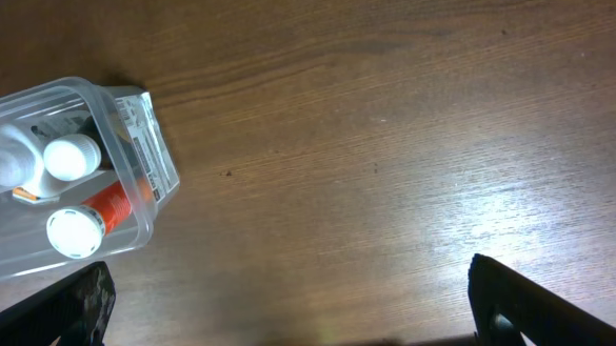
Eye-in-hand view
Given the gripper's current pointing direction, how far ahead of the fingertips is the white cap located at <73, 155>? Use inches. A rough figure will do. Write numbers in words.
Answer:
five inches
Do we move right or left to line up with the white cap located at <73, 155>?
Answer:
left
